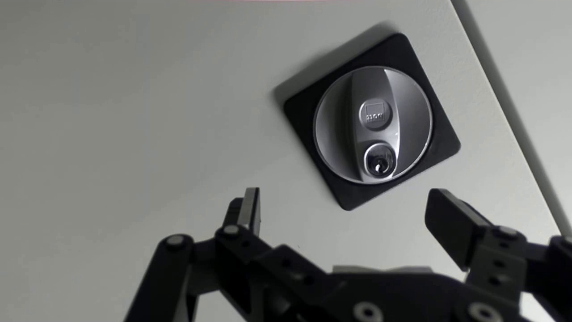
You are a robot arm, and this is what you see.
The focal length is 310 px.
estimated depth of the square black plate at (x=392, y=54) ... 18.6 cm
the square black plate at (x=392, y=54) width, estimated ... 8.6 cm
